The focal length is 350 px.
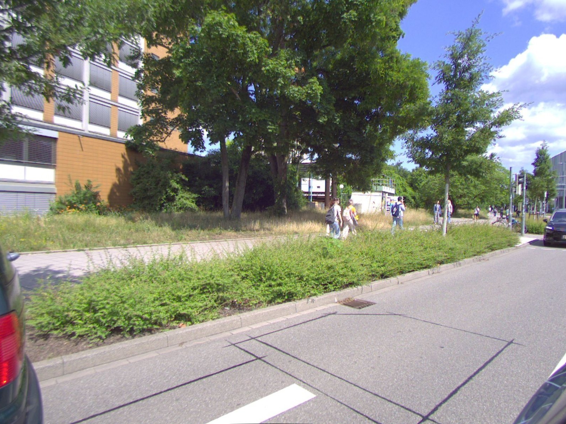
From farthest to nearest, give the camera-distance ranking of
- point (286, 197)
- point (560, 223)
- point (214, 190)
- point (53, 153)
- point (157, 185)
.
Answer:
point (286, 197) > point (214, 190) > point (157, 185) > point (53, 153) > point (560, 223)

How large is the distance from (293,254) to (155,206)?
18300mm

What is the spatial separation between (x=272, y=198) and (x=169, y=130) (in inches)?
493

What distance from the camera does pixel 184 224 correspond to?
552 inches

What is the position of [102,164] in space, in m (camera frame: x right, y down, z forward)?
(-10.99, -2.82, 21.11)

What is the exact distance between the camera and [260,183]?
97.8ft

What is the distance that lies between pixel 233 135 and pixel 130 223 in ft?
17.1

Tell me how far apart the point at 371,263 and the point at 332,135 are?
9700 millimetres

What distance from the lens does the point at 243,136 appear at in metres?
14.2

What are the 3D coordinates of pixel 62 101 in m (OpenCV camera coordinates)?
(-2.78, -1.34, 4.35)

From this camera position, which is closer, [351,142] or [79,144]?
[351,142]

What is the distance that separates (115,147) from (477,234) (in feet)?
66.5

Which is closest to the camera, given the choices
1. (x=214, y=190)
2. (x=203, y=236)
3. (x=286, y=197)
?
(x=203, y=236)

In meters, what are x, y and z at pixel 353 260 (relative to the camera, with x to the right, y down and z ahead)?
(1.30, 0.86, 6.54)

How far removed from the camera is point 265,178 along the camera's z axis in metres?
27.2

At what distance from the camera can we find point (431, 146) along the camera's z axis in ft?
38.3

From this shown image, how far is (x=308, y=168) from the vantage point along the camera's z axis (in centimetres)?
2671

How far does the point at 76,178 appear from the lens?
19659 mm

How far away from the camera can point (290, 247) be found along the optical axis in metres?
6.16

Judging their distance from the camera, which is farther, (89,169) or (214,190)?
(214,190)

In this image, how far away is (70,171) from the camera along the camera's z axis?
1939 centimetres

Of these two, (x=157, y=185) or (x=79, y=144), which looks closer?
(x=79, y=144)

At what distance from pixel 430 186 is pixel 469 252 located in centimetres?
3811
